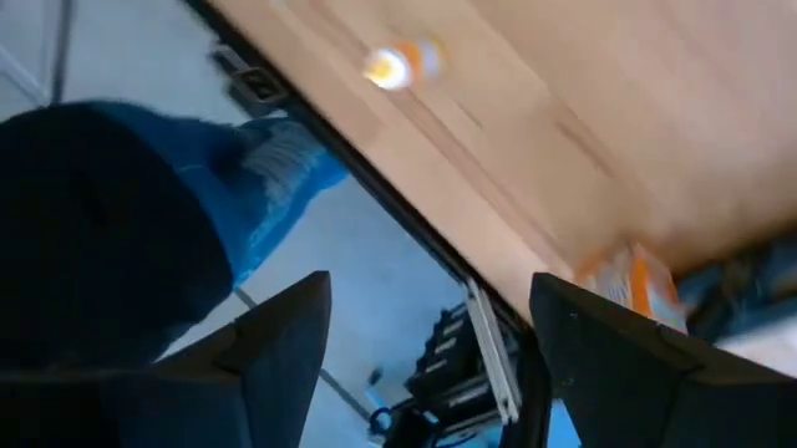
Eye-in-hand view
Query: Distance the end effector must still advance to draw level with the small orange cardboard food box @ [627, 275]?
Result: Looks like 204 millimeters.
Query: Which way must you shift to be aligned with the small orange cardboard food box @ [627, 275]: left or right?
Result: Right, I think.
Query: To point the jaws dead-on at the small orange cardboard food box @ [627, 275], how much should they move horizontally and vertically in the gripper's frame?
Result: Move the gripper 182 millimeters to the right and 105 millimeters down.
